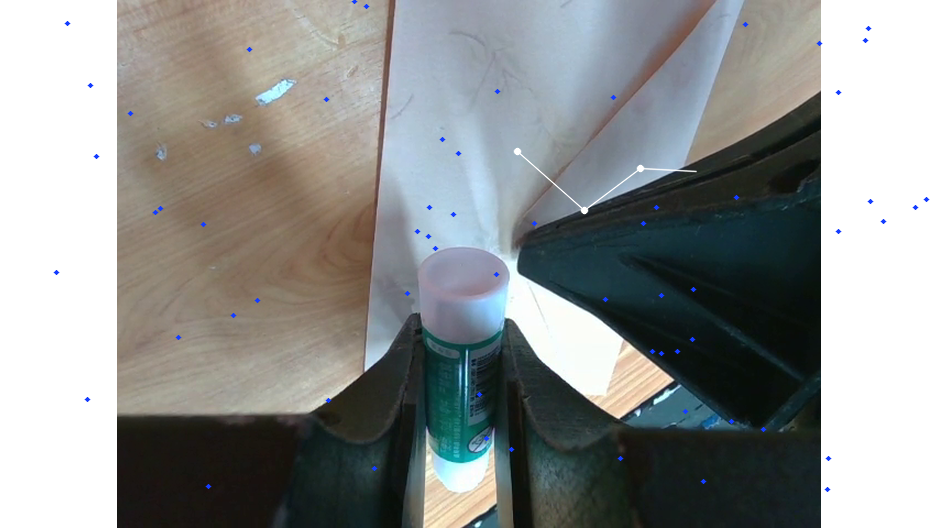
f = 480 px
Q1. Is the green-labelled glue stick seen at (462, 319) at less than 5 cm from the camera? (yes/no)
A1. no

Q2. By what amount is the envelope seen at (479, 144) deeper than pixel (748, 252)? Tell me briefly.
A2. Relative to the camera, the envelope seen at (479, 144) is deeper than pixel (748, 252) by 2.8 cm.

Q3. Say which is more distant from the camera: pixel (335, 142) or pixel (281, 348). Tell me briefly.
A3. Of pixel (335, 142) and pixel (281, 348), the more remote from the camera is pixel (281, 348).

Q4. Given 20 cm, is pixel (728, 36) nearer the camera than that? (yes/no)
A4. yes

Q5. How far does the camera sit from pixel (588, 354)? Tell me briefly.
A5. Measured from the camera, pixel (588, 354) is 20.5 cm away.

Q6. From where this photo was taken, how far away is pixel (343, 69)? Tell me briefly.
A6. Relative to the camera, pixel (343, 69) sits at a depth of 10.6 cm.

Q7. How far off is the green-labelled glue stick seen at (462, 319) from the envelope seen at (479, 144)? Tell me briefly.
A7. The envelope seen at (479, 144) and the green-labelled glue stick seen at (462, 319) are 5.4 cm apart.

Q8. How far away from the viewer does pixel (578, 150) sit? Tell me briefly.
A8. Pixel (578, 150) is at a depth of 14.8 cm.

